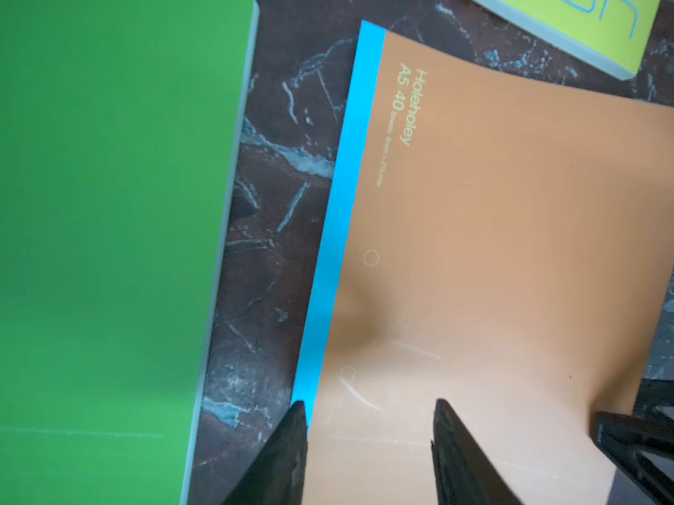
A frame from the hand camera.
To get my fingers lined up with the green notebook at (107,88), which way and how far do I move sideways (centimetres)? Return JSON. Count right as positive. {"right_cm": -9.1}
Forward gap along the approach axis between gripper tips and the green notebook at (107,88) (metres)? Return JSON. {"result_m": 0.049}
